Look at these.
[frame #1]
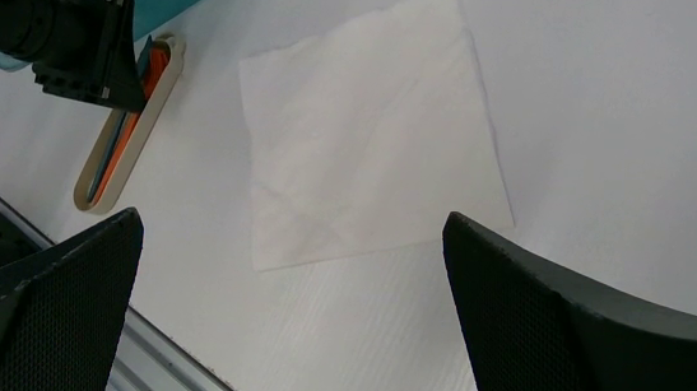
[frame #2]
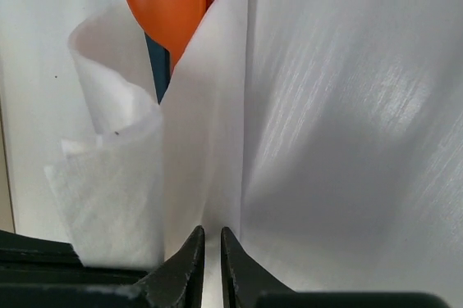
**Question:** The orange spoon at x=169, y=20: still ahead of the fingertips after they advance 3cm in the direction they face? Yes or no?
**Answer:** yes

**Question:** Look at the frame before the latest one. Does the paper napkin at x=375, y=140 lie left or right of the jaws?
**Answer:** right

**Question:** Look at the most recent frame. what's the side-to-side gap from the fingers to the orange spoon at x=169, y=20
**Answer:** left 1.6cm

